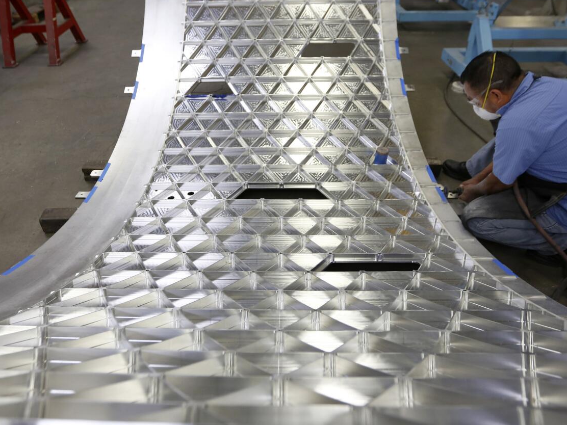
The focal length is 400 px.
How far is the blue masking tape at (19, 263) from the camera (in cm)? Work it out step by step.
Edges: (2, 275), (33, 255)
Real size ≈ 17.0 cm
Size in the image = sqrt((33 - 2)^2 + (275 - 255)^2) = 37 px
Depth = focal length * real size / size in the image = 400 * 17.0 / 37 = 183.8 cm
